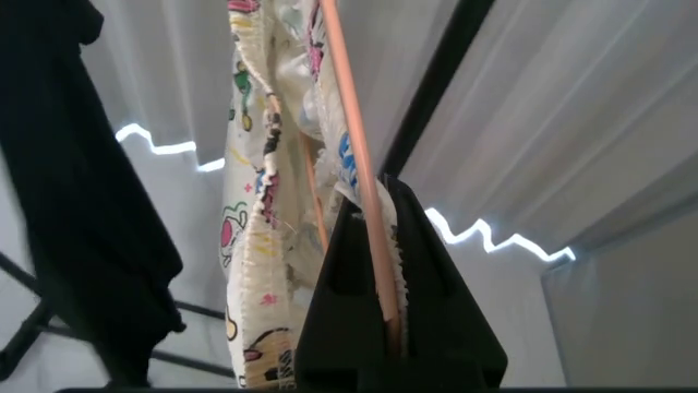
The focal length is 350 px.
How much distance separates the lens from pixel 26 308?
94.7 cm

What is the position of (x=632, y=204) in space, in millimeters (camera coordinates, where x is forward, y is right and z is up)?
(1114, 917, -27)

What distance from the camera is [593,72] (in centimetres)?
84.0

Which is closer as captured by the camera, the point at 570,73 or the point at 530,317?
the point at 570,73

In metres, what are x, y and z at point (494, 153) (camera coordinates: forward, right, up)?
(1.112, 0.468, 0.136)

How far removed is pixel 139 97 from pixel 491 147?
3.940 feet

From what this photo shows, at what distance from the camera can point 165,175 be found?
1.278 meters

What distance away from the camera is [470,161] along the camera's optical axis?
1.164m

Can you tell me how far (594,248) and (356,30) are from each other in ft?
3.627

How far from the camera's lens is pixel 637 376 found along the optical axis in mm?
971

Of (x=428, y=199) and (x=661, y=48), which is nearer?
(x=661, y=48)

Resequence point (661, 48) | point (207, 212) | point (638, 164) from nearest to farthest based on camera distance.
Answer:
point (661, 48) → point (638, 164) → point (207, 212)

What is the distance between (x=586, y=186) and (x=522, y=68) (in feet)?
1.697

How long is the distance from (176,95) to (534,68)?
43.00 inches

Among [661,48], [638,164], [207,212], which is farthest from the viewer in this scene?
[207,212]

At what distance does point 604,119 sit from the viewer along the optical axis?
0.937 meters

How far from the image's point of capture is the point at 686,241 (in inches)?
37.69

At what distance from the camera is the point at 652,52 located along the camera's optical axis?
2.554ft

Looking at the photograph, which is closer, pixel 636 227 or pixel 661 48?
pixel 661 48

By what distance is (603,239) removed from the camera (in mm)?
1220

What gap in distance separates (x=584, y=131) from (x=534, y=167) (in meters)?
0.183

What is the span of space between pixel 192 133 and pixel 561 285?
1.497 meters

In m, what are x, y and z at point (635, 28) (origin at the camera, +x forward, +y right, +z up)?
(0.746, 0.622, 0.361)
